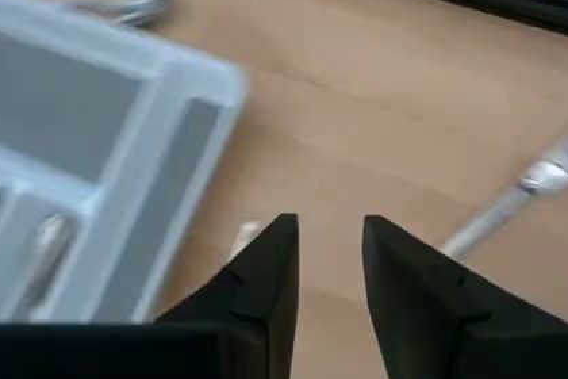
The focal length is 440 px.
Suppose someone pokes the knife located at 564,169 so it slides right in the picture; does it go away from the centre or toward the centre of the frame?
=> away from the centre
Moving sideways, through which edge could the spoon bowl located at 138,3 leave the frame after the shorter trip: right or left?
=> left
